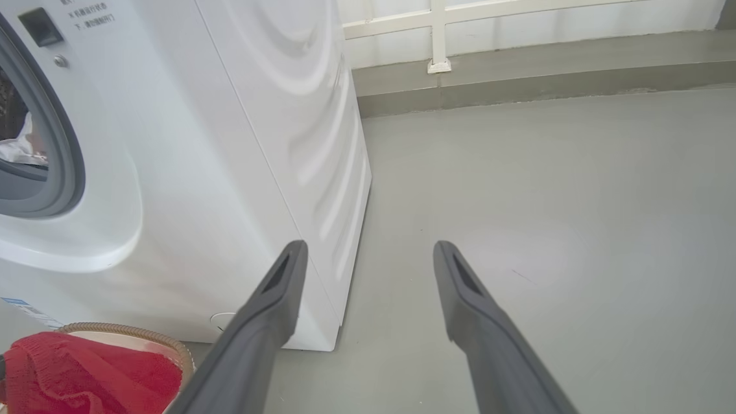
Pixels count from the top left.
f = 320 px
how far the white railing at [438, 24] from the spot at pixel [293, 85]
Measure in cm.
81.5cm
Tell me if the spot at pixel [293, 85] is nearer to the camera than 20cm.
no
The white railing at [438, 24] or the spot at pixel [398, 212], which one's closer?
the spot at pixel [398, 212]
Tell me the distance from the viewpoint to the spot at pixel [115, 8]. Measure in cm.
17.7cm
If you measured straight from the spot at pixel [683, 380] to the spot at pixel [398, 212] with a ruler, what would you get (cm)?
51.4cm
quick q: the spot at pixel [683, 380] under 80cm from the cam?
yes
